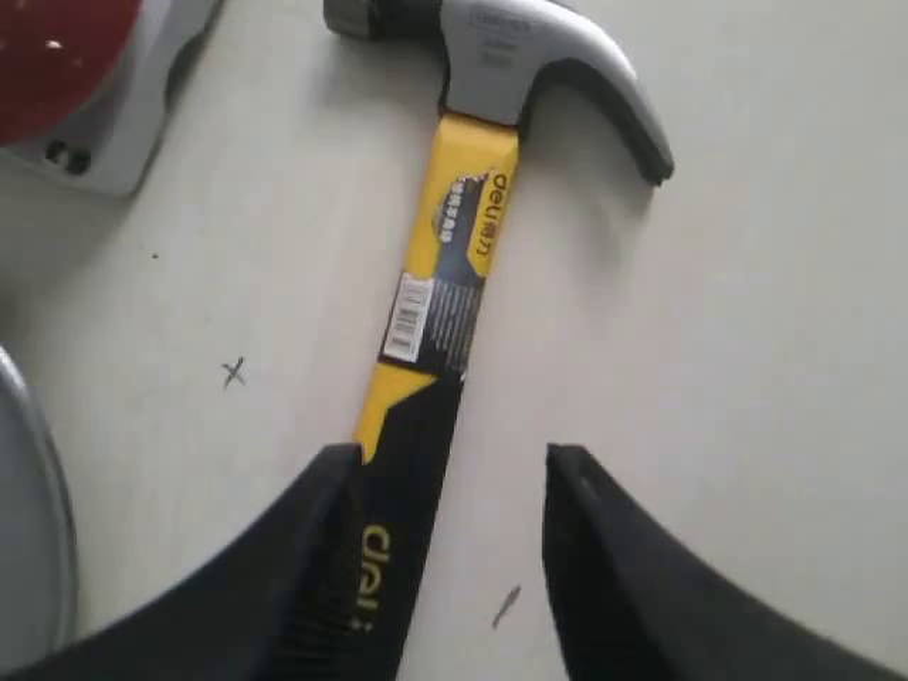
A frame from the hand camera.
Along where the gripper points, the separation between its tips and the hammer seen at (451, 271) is 7.6 centimeters.
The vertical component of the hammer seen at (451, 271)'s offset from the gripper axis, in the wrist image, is 1.6 centimeters up.
